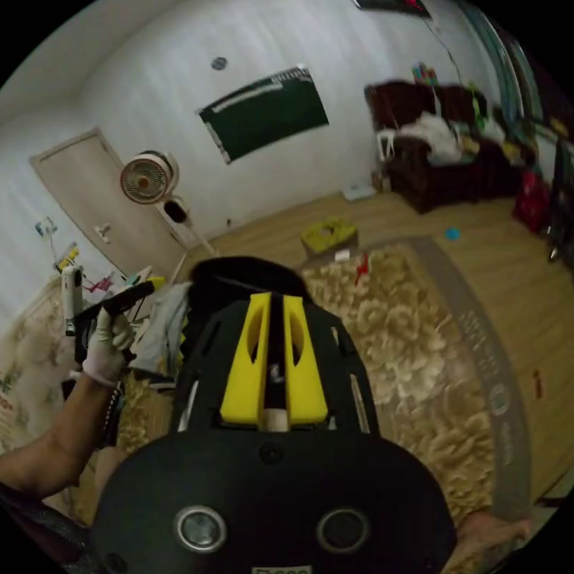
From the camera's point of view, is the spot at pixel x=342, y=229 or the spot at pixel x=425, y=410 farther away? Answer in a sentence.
Checking the spot at pixel x=425, y=410 against the spot at pixel x=342, y=229, the farther from the camera turns out to be the spot at pixel x=342, y=229.
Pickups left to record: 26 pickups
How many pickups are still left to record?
There are 26 pickups left to record.
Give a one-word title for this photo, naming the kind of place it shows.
Room
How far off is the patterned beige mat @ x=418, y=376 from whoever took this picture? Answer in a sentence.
From the viewpoint of this photo, the patterned beige mat @ x=418, y=376 is 1.3 feet away.
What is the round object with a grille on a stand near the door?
It is an electric fan.
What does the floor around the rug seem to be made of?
It seems to be made of wood or a wood-look laminate.
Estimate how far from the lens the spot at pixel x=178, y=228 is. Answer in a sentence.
The range from the camera to the spot at pixel x=178, y=228 is 7.9 feet.
